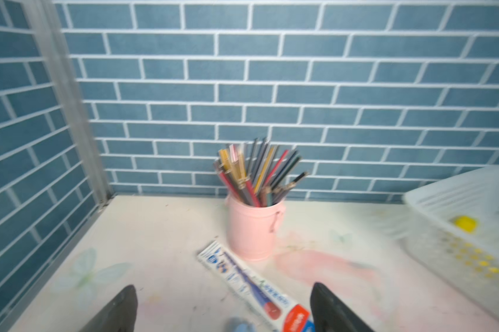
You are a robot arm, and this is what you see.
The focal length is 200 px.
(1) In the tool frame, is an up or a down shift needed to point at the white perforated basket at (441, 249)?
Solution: Down
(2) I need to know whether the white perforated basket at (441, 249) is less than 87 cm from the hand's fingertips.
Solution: Yes
